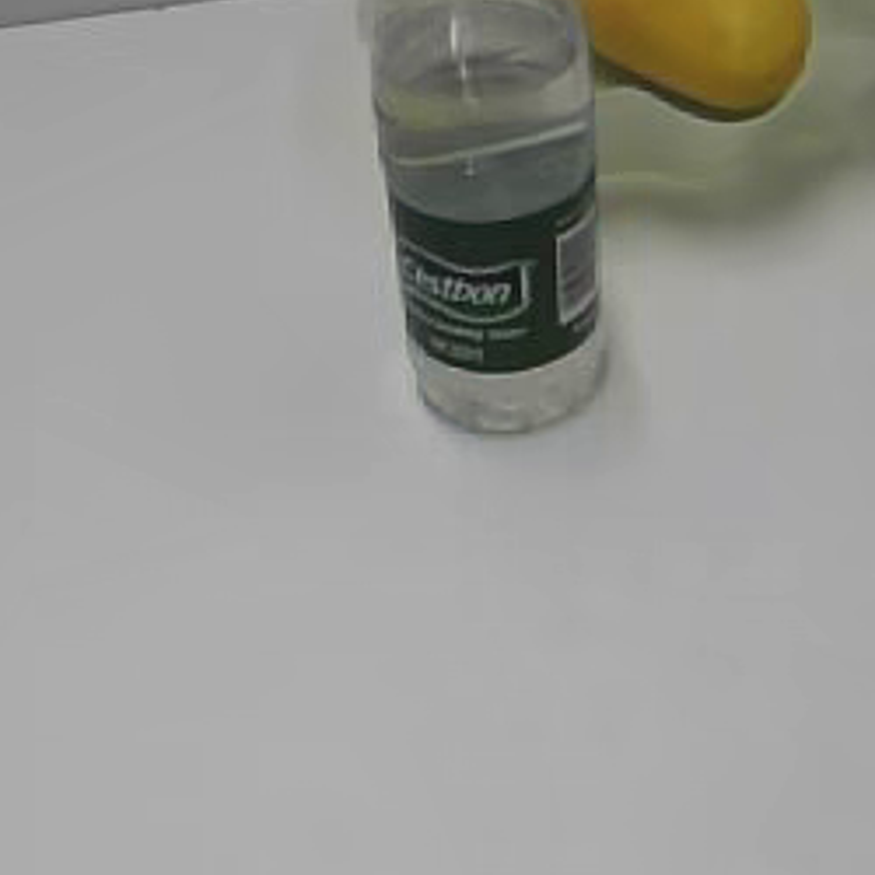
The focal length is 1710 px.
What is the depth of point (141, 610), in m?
0.476
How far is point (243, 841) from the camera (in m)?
0.422
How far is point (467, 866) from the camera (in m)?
0.413
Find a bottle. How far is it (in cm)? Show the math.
Position in the image: (477, 29)
Edge pixels: (380, 143), (593, 129)
Apparent size = sqrt((593 - 380)^2 + (143 - 129)^2) = 213 px
Actual size ≈ 5.6 cm
Depth = focal length * actual size / apparent size = 1710 * 5.6 / 213 = 45.0 cm
